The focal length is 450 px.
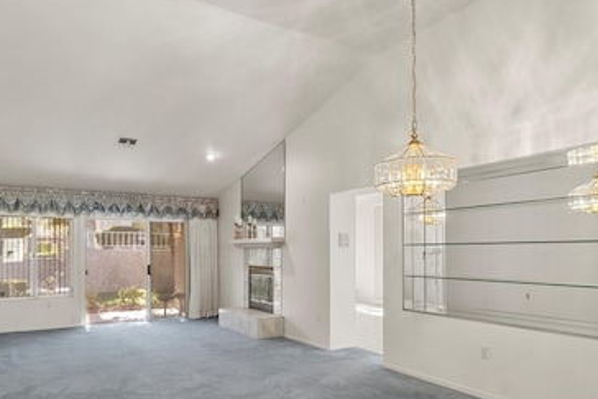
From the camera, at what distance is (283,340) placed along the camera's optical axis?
21.3ft

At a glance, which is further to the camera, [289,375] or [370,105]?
[370,105]

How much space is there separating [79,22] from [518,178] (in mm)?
4374

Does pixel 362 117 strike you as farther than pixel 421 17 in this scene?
Yes

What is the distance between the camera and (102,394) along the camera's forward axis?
3913 millimetres

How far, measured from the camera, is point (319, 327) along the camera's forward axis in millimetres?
6072

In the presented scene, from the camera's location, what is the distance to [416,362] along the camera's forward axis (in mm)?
4598

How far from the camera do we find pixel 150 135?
252 inches

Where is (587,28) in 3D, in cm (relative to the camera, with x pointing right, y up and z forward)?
(212, 123, 356)

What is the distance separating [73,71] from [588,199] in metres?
5.02

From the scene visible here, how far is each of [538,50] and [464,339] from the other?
8.40 feet

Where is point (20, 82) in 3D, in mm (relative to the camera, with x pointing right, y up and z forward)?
(-3004, 1225, 4894)

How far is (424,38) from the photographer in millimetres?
4812

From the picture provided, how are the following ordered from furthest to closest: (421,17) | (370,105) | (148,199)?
(148,199)
(370,105)
(421,17)

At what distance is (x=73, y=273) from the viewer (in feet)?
25.8

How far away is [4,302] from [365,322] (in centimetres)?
620

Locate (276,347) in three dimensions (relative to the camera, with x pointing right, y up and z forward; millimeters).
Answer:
(-315, -2075, 6003)

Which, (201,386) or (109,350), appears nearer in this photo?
(201,386)

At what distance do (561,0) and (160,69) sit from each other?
3.76m

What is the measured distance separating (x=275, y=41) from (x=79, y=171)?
4.22m

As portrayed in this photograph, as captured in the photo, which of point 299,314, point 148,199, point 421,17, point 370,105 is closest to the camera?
point 421,17

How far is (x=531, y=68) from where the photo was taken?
12.8ft

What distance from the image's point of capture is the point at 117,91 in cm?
528
